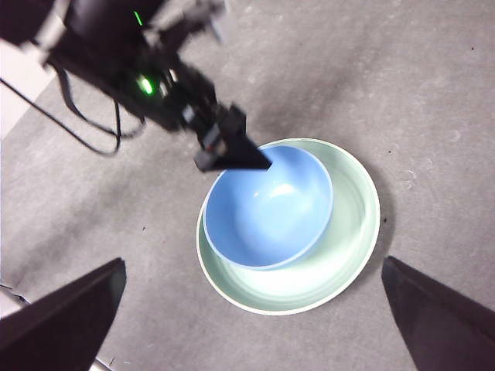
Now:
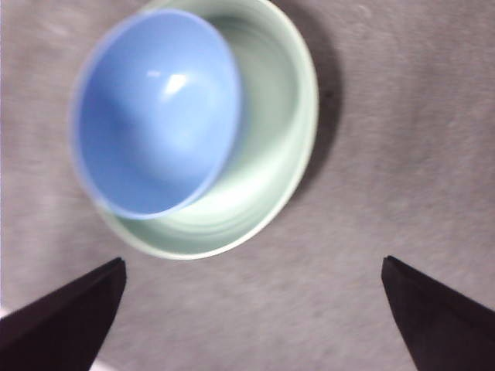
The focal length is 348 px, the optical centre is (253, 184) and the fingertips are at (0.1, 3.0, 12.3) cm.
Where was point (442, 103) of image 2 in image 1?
[464, 240]
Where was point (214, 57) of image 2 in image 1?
[317, 182]
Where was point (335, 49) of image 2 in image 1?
[391, 192]
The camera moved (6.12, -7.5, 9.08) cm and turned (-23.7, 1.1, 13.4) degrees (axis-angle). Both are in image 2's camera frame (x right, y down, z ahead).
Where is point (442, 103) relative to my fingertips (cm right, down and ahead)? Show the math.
In image 1: (464, 240)
Lens distortion: small
Without the rotation = (464, 240) rotated by (23.7, -1.1, -13.4) degrees = (455, 42)
Disparity in y = 42 - 103 = -61 px
Pixels from centre = 42 - 184 = -142 px
Depth = (focal length · move down - pixels from centre · move ahead) / disparity = (348 · (-7.5) - (-142) · 9.08) / (-61) = (-2610 - (-1289.36)) / (-61) = -1320.64 / (-61) = 21.6 cm
Right of the camera = (x - centre x) · depth / focal length = (442 - 253) · 21.6 / 348 = 11.7 cm
Down from the camera = (y - centre y) · depth / focal length = (103 - 184) · 21.6 / 348 = -5.0 cm
Offset = (right, down, depth) - fingertips = (11.7, -5.0, 21.6) - (0.1, 3.0, 12.3) = (11.6, -8.0, 9.3) cm
If I closed now, would that point be between the fingertips? no
